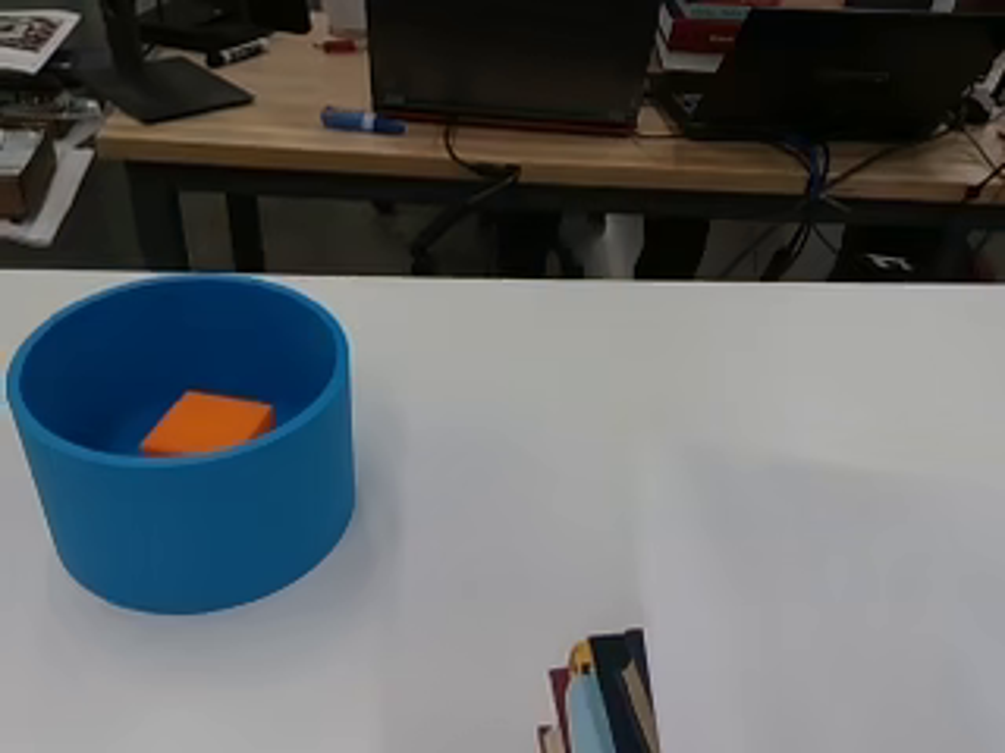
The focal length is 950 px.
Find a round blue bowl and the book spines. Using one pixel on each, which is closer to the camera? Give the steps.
Round blue bowl: pixel (196, 534), depth: about 45.7 cm
Book spines: pixel (601, 707), depth: about 37.1 cm
Compare the depths: 37.1 < 45.7
Closer: book spines
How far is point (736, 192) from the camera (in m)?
1.282
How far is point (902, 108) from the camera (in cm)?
131.0
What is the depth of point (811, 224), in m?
1.322
